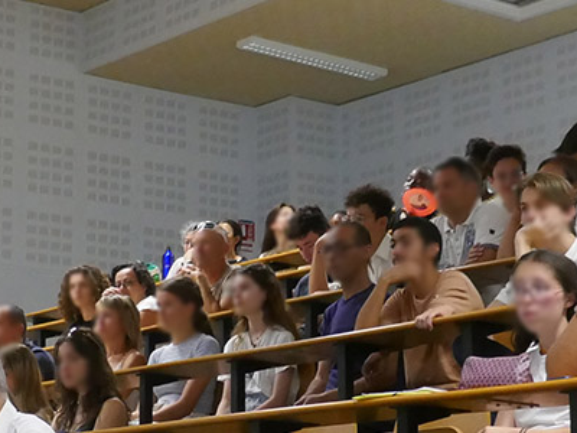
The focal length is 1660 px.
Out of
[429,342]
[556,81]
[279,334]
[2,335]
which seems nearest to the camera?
[429,342]

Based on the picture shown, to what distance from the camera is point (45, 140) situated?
852 cm

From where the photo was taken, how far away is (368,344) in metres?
3.47

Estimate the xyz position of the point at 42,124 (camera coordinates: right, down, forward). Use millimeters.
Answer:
(-1220, -458, 8511)

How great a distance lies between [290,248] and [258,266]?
206cm

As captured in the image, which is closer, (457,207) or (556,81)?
(457,207)

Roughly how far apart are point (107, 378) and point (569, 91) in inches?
168

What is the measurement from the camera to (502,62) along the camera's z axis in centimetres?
825

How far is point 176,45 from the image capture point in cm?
819

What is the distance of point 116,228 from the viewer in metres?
8.68

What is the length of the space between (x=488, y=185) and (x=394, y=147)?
11.9 feet

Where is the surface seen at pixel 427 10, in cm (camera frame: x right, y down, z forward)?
(64, -95, 770)

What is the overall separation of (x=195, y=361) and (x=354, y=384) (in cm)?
45

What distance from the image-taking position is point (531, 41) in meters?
8.07

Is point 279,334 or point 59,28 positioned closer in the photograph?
point 279,334

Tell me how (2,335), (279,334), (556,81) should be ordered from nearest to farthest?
1. (279,334)
2. (2,335)
3. (556,81)

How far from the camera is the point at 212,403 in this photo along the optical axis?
4.27m

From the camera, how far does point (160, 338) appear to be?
5.13m

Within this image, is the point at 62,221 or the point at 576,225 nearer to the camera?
the point at 576,225

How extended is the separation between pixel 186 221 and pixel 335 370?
5158 mm

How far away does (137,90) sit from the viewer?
29.1 feet

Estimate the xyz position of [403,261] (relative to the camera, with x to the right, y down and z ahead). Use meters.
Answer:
(0.26, 0.10, 3.78)

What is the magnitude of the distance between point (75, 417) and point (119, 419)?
0.19 m
